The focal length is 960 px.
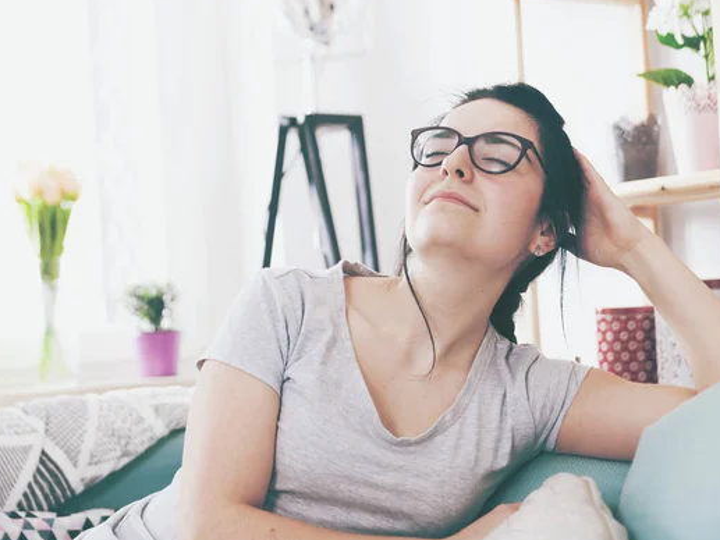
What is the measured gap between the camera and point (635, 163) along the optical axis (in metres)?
1.92

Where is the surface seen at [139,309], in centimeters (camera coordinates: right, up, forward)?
(-62, -11, 271)

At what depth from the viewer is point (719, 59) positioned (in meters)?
1.62

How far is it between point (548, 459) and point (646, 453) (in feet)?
0.91

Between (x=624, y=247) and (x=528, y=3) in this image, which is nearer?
(x=624, y=247)

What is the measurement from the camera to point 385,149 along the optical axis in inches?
123

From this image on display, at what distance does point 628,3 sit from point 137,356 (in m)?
1.70

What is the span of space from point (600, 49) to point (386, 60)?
0.91 meters

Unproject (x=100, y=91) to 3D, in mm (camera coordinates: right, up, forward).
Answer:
(-818, 565, 3030)

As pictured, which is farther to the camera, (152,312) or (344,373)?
(152,312)

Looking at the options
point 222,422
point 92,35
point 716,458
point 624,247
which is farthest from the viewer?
point 92,35

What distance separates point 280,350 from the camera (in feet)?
4.03

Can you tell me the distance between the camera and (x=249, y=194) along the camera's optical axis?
315 cm

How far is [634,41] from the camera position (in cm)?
231

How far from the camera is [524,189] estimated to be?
1.28m

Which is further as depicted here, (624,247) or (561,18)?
(561,18)

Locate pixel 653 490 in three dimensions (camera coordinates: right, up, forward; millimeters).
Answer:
(294, -221, 955)

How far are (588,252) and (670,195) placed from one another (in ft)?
1.73

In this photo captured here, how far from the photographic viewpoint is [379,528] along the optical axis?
1215 millimetres

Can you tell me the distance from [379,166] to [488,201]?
6.25 feet

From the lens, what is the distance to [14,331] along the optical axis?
9.22 feet

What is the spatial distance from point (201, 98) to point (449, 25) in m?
0.86

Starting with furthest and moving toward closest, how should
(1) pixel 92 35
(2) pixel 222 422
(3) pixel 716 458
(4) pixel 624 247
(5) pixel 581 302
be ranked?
(1) pixel 92 35, (5) pixel 581 302, (4) pixel 624 247, (2) pixel 222 422, (3) pixel 716 458
